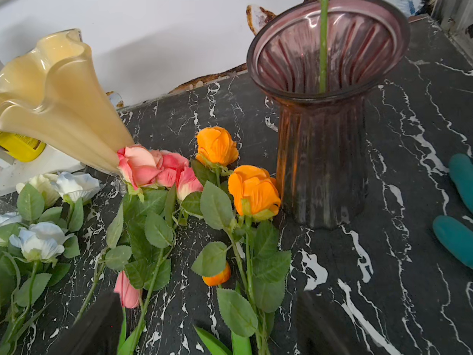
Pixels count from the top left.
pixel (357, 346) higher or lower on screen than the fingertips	Lower.
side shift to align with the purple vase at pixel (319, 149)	Right by 8.6 centimetres.
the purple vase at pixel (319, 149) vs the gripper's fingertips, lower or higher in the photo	Higher.
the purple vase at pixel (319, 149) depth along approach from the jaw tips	12.9 centimetres.
